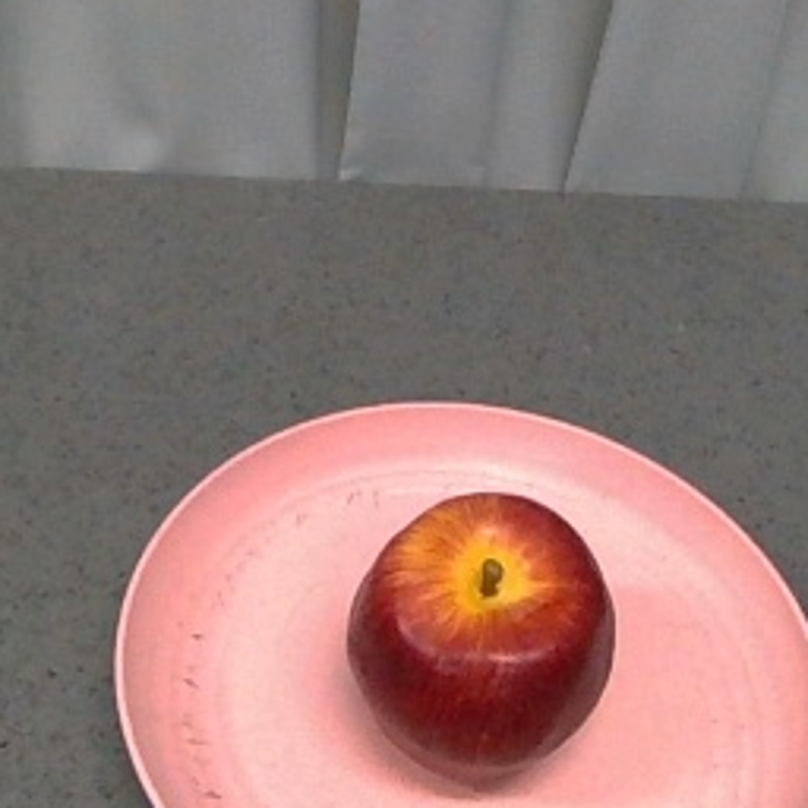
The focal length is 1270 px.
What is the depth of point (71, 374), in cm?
55.2
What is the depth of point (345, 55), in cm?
67.6
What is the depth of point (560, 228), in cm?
67.9
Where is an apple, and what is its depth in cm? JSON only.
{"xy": [484, 639], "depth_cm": 35.2}
